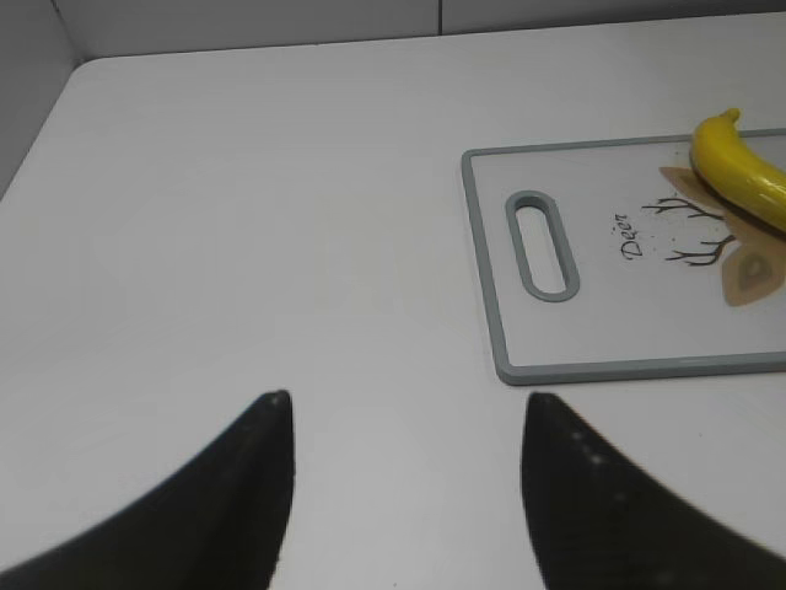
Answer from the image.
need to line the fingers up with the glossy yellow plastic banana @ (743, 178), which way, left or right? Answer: Right, no doubt.
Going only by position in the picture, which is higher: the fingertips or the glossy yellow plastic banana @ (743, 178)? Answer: In the picture, the glossy yellow plastic banana @ (743, 178) appears higher than the fingertips.
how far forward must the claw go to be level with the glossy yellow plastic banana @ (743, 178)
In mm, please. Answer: I'd say 338 mm.
